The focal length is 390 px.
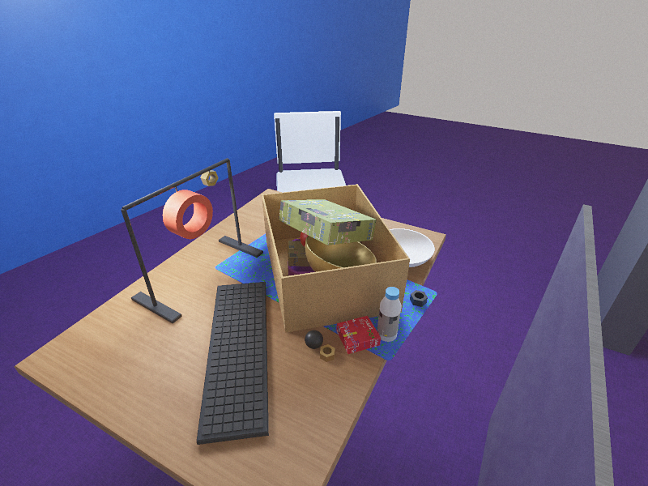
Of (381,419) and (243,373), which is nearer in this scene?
(243,373)

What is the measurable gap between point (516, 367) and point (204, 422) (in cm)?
111.0

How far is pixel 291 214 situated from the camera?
105.4 cm

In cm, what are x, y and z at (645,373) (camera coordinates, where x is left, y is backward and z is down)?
(-153.5, -185.2, 62.4)

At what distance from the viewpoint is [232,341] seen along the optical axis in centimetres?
89.2

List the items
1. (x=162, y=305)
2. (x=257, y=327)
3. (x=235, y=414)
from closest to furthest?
1. (x=235, y=414)
2. (x=257, y=327)
3. (x=162, y=305)

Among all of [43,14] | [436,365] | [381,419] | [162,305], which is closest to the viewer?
[162,305]

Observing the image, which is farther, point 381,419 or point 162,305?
point 381,419

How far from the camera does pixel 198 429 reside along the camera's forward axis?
0.724 metres

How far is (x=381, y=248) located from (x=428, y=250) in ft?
0.629

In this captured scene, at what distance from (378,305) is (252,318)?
31.3 centimetres

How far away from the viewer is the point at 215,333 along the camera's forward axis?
2.996 ft

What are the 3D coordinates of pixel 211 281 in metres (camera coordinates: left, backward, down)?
(0.318, -1.095, 0.108)

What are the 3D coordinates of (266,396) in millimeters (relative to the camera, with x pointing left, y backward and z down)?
(115, -780, 308)

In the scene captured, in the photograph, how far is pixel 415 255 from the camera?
1191 millimetres

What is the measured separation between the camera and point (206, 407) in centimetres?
75.5

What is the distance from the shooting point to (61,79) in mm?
2335

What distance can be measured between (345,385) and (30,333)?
202.4 centimetres

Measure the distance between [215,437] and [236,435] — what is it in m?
0.038

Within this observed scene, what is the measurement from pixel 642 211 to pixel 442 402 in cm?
129.4

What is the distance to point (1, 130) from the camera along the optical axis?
2200 millimetres

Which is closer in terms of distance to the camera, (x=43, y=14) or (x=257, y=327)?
(x=257, y=327)

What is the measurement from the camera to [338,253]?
1.092 m
